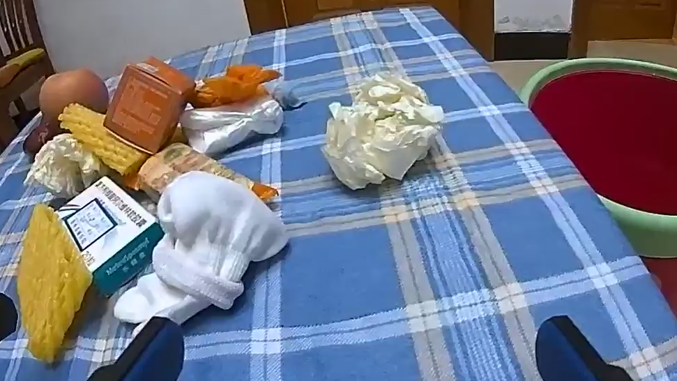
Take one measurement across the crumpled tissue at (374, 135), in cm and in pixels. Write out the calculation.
Physical size ≈ 6.8 cm
Edges: (330, 166), (428, 98)
Apparent size = √((428 − 330)² + (166 − 98)²) = 119 px
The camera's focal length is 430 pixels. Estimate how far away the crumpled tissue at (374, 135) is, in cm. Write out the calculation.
Depth = focal length × physical size ÷ apparent size = 430 × 6.8 ÷ 119 = 24.6 cm
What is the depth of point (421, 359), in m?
0.159
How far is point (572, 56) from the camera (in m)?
1.635
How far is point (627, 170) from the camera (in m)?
0.438
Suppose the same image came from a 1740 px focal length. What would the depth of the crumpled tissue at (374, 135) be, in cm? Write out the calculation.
Depth = focal length × physical size ÷ apparent size = 1740 × 6.8 ÷ 119 = 99.4 cm
